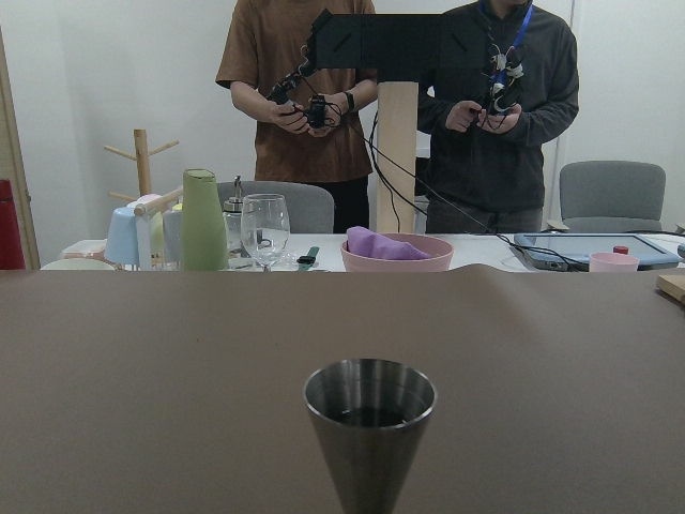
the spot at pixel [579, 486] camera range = 0.293 m
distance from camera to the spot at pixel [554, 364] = 0.438 m
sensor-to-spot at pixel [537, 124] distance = 1.443 m
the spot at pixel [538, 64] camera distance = 1.456 m
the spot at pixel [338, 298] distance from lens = 0.596 m
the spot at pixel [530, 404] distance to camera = 0.378 m
